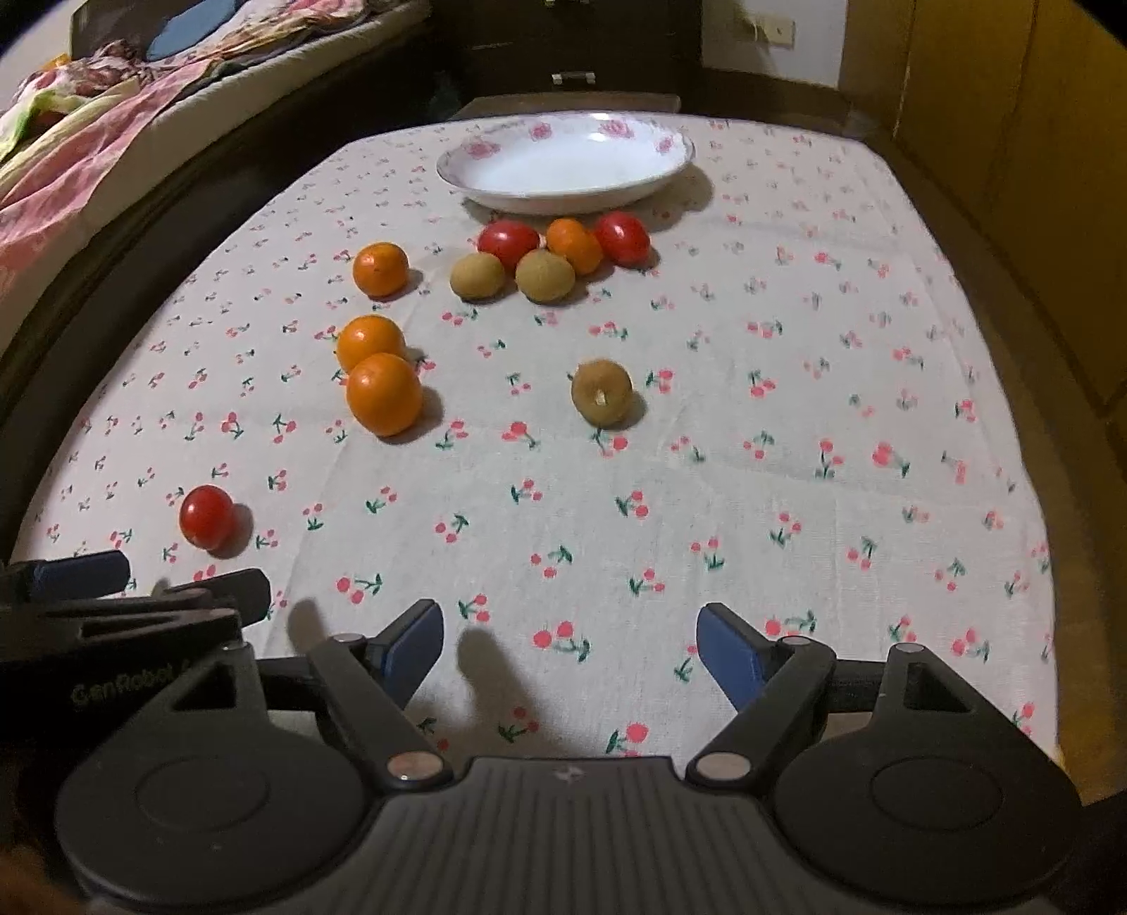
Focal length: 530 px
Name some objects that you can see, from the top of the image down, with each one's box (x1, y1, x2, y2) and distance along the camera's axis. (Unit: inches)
- white floral plate: [437, 112, 695, 216]; 14.4 in
- red tomato: [593, 211, 650, 267]; 10.7 in
- orange fruit: [545, 218, 603, 275]; 10.4 in
- red tomato: [477, 220, 540, 272]; 10.6 in
- orange fruit: [353, 242, 409, 298]; 10.8 in
- brown round fruit: [515, 249, 575, 303]; 10.1 in
- brown round fruit: [449, 252, 506, 300]; 10.4 in
- orange fruit: [336, 315, 406, 372]; 9.0 in
- orange fruit: [346, 353, 423, 437]; 8.2 in
- brown round fruit: [571, 360, 634, 429]; 8.2 in
- red tomato: [179, 485, 235, 552]; 7.4 in

